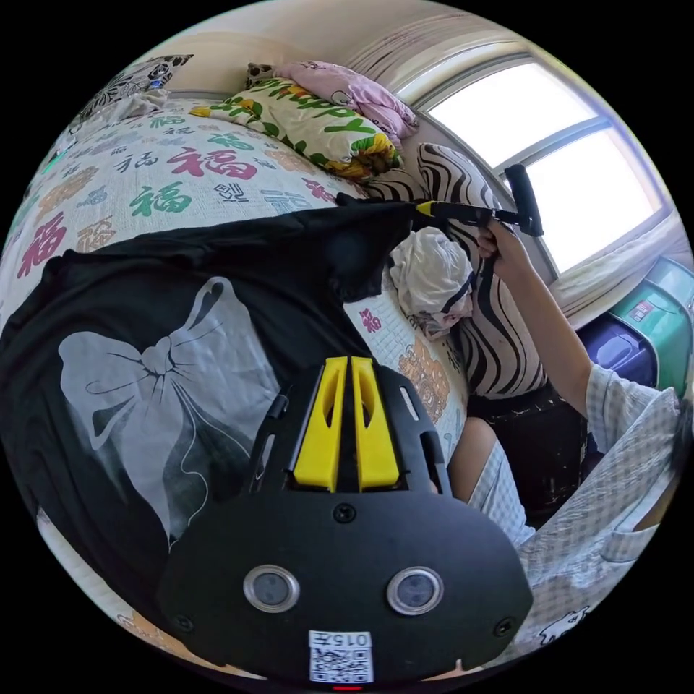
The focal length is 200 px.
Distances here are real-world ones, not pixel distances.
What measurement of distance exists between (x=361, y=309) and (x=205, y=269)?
0.25 m

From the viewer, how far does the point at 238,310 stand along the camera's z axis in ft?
0.68

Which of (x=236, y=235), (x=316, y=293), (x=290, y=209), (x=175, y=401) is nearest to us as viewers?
(x=175, y=401)

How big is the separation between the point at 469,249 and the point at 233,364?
663 millimetres

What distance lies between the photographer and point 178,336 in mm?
155

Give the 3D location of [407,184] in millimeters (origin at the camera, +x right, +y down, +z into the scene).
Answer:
(246, -739, 684)

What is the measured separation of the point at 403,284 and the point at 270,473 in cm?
47.0

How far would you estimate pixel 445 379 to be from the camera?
47.5cm

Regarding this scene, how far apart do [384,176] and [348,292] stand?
0.84 meters

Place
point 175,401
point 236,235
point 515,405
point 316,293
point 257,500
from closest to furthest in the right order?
point 257,500, point 175,401, point 236,235, point 316,293, point 515,405

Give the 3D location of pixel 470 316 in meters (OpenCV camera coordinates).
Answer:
(0.352, -0.109, 0.535)

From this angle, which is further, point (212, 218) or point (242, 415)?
point (212, 218)

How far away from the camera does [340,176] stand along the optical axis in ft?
2.14

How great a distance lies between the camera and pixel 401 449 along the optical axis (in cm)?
6.8

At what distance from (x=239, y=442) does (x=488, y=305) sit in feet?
2.06

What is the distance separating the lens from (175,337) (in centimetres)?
15.2

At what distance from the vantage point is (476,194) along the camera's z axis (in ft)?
1.60

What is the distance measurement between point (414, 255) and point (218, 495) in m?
0.55

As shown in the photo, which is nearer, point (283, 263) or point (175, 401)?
point (175, 401)

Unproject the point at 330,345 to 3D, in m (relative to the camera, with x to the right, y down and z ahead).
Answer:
(-0.027, -0.012, 0.267)

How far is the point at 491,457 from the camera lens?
39.5 cm

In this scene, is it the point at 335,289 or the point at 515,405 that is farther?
the point at 515,405

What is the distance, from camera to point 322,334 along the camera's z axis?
264 millimetres
